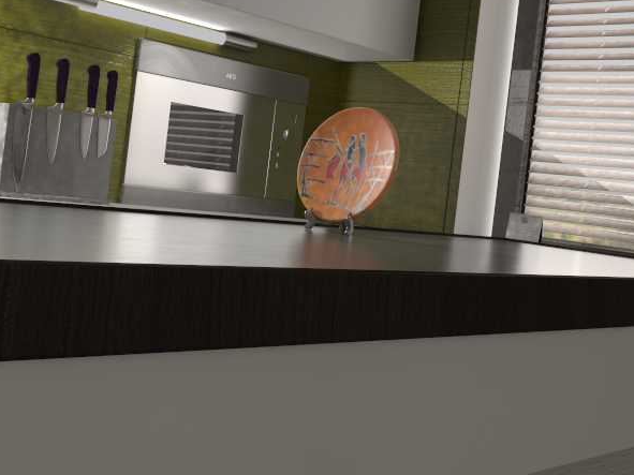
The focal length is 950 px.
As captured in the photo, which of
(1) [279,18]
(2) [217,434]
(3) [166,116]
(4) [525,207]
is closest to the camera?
(2) [217,434]

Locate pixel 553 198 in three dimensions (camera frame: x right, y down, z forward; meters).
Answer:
(2.86, -0.47, 11.39)

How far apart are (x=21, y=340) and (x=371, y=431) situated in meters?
0.32

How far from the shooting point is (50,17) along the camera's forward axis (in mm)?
2487

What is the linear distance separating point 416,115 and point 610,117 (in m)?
0.61

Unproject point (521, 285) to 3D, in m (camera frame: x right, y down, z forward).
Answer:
(0.19, 0.04, 0.88)

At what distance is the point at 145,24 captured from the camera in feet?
8.70

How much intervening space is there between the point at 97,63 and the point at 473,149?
1.14 meters

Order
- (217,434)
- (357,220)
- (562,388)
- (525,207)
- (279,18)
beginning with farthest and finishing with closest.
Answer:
(357,220) > (525,207) > (279,18) > (562,388) > (217,434)

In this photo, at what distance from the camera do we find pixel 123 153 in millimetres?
2691

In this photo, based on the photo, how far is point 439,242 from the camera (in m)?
1.49

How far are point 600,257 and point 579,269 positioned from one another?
0.48 m

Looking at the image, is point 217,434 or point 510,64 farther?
point 510,64

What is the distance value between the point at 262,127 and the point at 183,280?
244 cm

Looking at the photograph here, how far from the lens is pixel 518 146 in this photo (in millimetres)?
2912

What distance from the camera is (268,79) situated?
3.01m

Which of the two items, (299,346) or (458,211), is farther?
(458,211)

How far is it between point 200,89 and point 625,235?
1.32m

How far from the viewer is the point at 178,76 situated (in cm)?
277

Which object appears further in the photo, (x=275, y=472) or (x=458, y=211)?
(x=458, y=211)

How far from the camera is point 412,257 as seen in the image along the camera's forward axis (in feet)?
3.39

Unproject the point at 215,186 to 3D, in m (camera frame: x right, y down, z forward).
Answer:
(-0.31, -0.16, 2.91)

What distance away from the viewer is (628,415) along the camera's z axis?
42.3 inches
